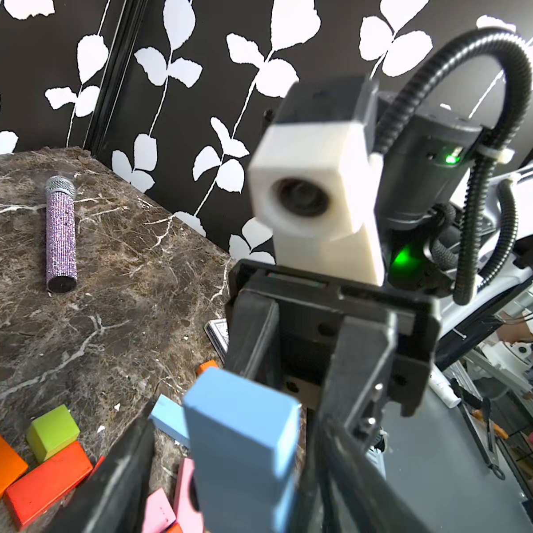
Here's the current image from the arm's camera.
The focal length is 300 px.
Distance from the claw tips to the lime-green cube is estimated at 25.3 centimetres.
